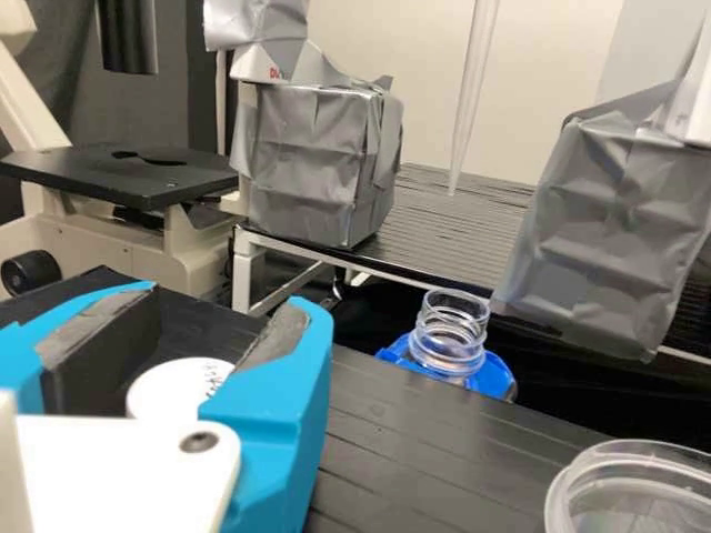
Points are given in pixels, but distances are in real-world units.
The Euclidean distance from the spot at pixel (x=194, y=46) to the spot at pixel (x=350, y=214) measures 99 centimeters.
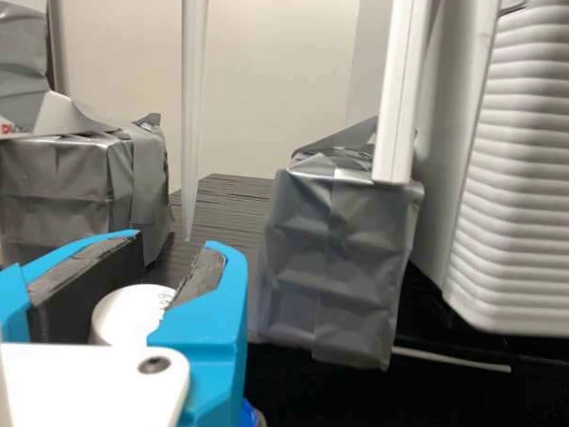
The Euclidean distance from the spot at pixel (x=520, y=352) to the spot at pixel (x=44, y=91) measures 39 centimeters.
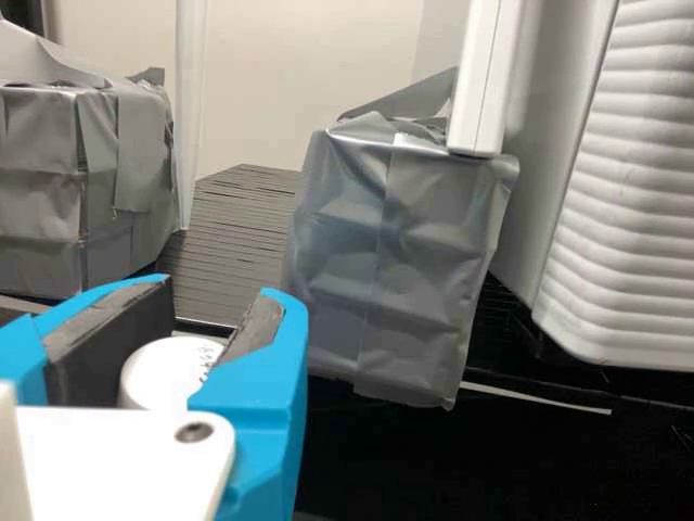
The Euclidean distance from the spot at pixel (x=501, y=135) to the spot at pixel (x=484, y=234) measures 4 centimeters.
